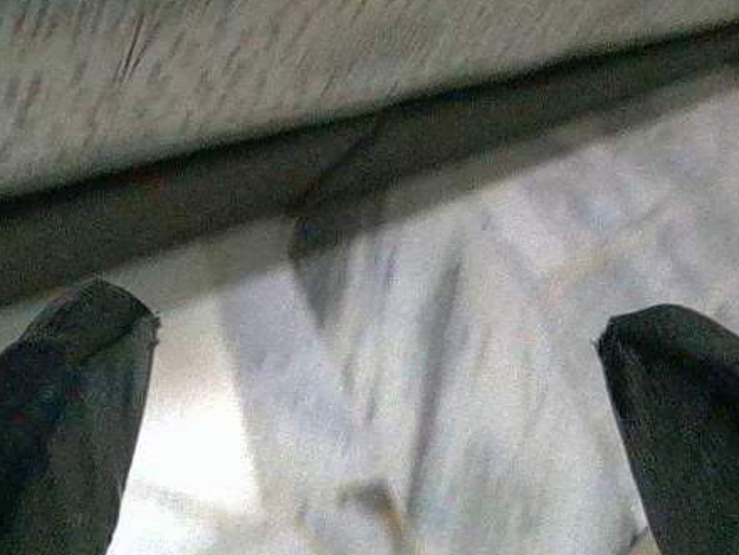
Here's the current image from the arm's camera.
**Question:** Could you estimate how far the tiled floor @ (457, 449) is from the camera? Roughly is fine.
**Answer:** Close to 74 centimeters.

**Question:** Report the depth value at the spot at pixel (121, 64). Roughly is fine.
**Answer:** Roughly 26 centimeters from the viewpoint.

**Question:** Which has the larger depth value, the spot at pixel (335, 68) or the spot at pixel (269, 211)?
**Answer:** That would be the spot at pixel (269, 211).

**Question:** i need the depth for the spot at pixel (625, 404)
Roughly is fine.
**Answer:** 10 centimeters or so.

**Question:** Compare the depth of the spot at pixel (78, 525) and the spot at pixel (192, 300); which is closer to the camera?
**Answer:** Going with the spot at pixel (78, 525).

